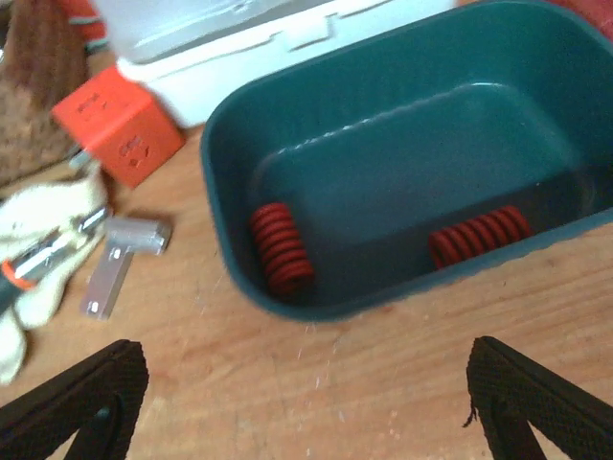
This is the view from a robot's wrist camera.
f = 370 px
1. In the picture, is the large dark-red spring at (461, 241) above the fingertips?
Yes.
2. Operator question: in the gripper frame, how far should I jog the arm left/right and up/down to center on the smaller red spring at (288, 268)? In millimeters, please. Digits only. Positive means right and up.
[-12, -48]
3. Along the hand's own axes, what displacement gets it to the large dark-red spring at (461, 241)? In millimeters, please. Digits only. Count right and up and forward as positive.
[86, -29, 115]
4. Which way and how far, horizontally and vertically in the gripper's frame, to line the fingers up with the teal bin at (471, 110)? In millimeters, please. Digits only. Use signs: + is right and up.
[123, 26]
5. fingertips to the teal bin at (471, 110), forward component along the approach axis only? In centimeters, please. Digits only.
22.2
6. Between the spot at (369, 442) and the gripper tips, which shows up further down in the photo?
The spot at (369, 442).
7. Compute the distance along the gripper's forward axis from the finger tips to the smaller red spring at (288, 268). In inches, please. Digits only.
4.5
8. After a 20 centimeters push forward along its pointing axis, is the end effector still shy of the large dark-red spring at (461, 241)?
No.
